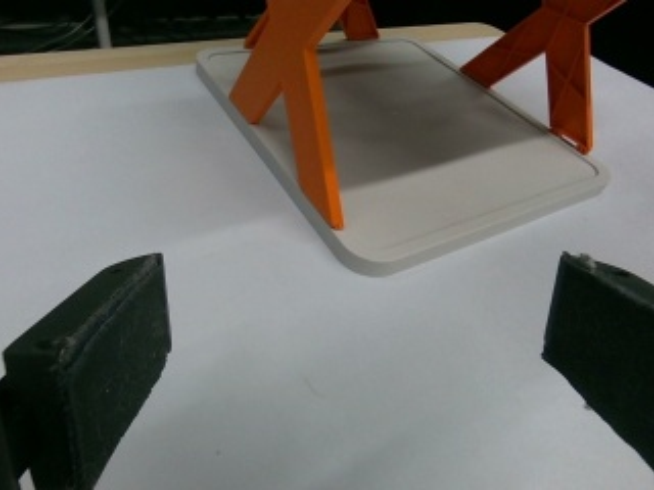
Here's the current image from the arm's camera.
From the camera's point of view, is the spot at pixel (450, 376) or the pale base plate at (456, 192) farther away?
The farther one is the pale base plate at (456, 192).

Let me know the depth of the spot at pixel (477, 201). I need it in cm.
About 28.8 cm from the camera.

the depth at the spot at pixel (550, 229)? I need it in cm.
Looks like 29.3 cm.

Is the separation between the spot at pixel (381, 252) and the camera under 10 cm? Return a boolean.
False

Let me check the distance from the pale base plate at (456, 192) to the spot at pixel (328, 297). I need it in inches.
~4.8 in

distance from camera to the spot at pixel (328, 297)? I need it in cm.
It's 22.2 cm away.

